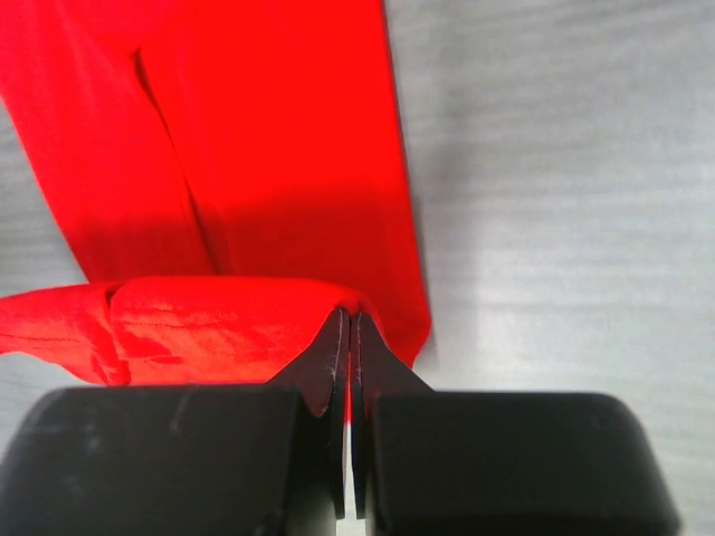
**what depth is the cloth at [225, 318] at
Use a full sentence.**
By my estimate, the cloth at [225, 318] is 18.1 cm from the camera.

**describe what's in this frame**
A black two-jaw gripper is at the edge of a bright red piece of fabric, possibly a garment, lying on a grey streaked surface.

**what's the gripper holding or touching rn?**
red fabric

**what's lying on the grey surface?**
a red cloth item

